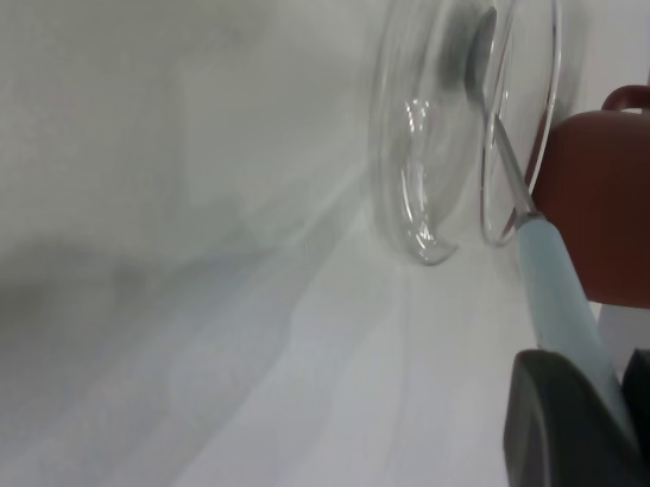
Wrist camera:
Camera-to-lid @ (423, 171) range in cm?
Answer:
20.6
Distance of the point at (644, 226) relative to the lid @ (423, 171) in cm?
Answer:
15.3
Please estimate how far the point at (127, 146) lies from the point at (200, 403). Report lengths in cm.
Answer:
5.2
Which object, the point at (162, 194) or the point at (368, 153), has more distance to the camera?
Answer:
point at (368, 153)
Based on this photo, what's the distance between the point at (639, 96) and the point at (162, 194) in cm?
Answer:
35.5
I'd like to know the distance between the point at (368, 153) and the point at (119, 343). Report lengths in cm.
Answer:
8.3
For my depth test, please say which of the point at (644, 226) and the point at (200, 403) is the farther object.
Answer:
point at (644, 226)
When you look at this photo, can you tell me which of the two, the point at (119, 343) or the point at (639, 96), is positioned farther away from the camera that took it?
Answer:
point at (639, 96)
